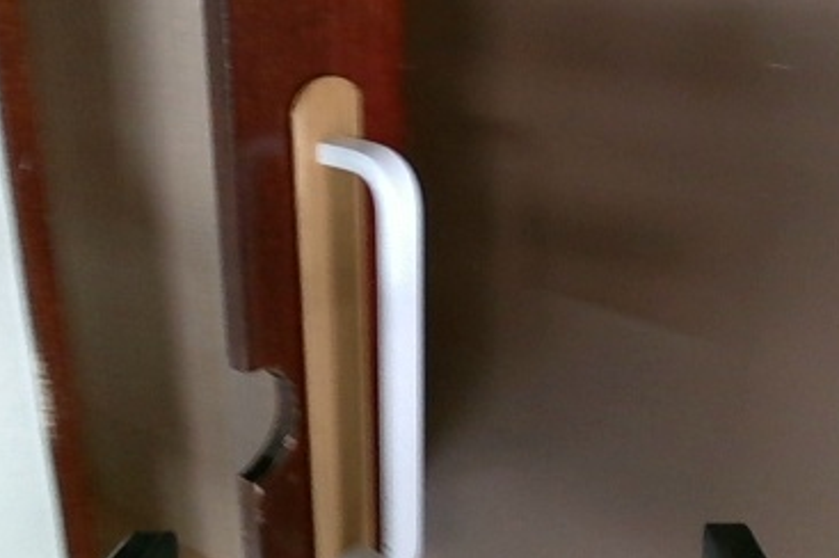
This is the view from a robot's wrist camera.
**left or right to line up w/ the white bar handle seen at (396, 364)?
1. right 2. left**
2.

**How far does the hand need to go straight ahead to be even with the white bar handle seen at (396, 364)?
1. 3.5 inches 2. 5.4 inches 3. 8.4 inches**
2.

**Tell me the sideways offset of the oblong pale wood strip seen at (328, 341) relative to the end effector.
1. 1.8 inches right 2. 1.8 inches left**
2.

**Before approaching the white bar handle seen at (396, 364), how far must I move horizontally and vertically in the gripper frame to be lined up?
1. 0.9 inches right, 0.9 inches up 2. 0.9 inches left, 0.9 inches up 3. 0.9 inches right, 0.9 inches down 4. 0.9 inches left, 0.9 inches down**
4.

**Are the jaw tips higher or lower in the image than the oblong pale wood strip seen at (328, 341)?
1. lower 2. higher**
1.

